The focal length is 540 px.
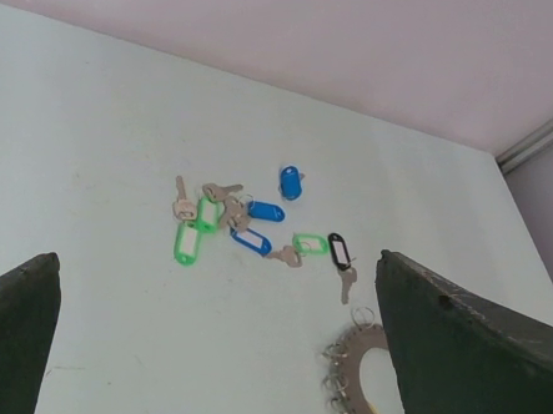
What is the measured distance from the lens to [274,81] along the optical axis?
737mm

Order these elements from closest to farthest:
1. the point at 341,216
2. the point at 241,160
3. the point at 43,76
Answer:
the point at 43,76 < the point at 241,160 < the point at 341,216

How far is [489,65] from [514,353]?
78.2 centimetres

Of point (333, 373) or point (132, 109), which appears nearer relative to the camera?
point (333, 373)

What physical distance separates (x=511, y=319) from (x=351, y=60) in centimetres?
66.7

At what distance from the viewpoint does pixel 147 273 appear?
48.1 centimetres

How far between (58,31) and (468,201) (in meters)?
0.627

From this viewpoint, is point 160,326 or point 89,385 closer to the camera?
point 89,385

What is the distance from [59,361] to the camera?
0.400 meters

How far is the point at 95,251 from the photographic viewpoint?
1.520ft

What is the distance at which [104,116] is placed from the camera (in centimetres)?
54.8

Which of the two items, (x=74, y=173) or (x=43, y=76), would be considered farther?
(x=43, y=76)

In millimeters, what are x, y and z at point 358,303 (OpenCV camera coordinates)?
(89, 107, 607)

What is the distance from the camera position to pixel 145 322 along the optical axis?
455 mm

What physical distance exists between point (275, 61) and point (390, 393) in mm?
425

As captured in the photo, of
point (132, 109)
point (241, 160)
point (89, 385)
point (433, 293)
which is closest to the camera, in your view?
point (433, 293)

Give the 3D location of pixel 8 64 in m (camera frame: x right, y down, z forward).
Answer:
(-0.270, -0.144, 0.513)

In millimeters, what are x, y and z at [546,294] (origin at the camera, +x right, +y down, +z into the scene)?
(391, 129, 824)

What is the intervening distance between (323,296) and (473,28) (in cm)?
41.2

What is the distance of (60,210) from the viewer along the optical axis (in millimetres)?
465

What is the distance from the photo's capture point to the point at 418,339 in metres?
0.122

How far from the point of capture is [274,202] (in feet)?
2.029

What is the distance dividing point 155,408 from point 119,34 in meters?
0.427
